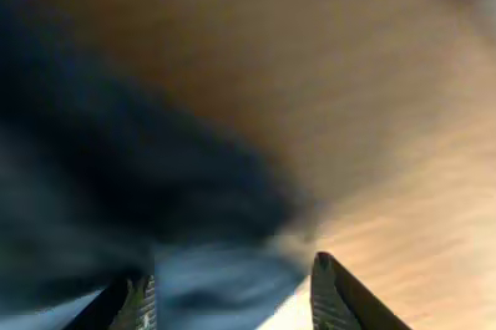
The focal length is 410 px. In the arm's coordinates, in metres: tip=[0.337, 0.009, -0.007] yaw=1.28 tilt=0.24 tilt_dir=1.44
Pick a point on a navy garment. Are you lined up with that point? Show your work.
Navy garment: pixel (28, 179)
Spot straight below the gripper: (224, 271)
Error right in the picture ≈ -0.040 m
Error up in the picture ≈ 0.031 m
Picture right, in the arm's axes = (cos(yaw), sin(yaw)) = (cos(1.28), sin(1.28)) = (0.287, 0.958)
Picture up, in the arm's axes = (-sin(yaw), cos(yaw)) = (-0.958, 0.287)
Move = error right × picture right + error up × picture up = -0.040 × (0.287, 0.958) + 0.031 × (-0.958, 0.287) = (-0.041, -0.029) m
Target = tip + move = (0.337, 0.009) + (-0.041, -0.029) = (0.296, -0.020) m
Distance to move = √((-0.041)² + (-0.029)²) = 0.050 m
Lined up (within 0.02 m)? 0.050 ≥ 0.02, so no
